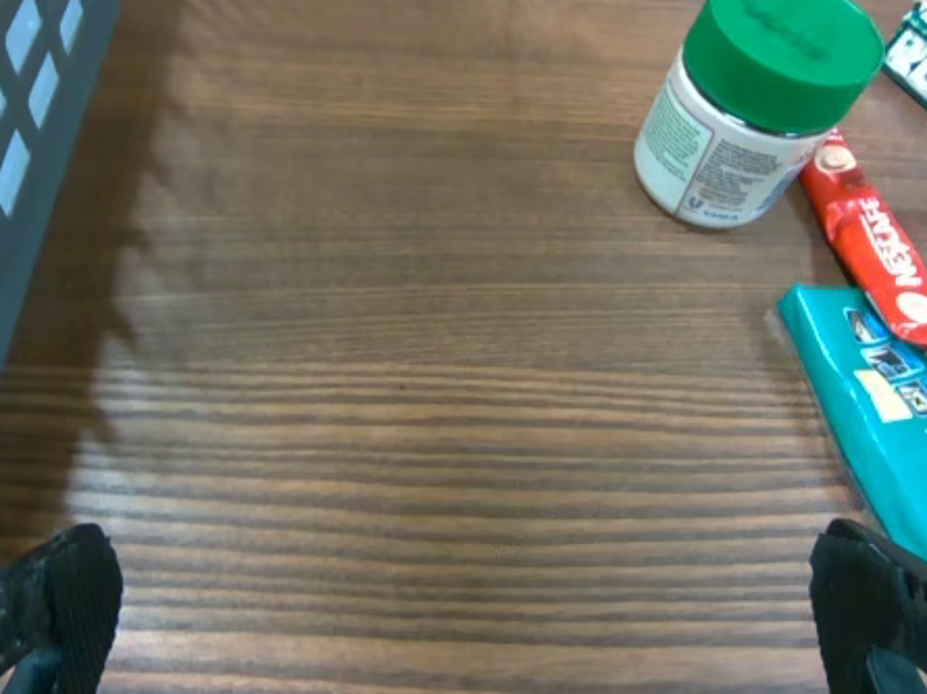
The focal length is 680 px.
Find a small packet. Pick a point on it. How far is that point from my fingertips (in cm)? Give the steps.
Where the fingertips would meet: pixel (463, 559), depth ≈ 9.5 cm
Small packet: pixel (867, 236), depth ≈ 28.7 cm
Ahead = object depth - fingertip depth = 28.7 - 9.5 = 19.2 cm
Right of the fingertips ≈ 17.1 cm
Down from the fingertips ≈ -6.9 cm
Distance = √(ahead² + right² + down²) = √(19.2² + 17.1² + (-6.9)²) = 26.6 cm
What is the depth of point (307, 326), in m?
0.249
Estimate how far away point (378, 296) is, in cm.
25.9
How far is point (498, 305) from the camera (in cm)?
26.4
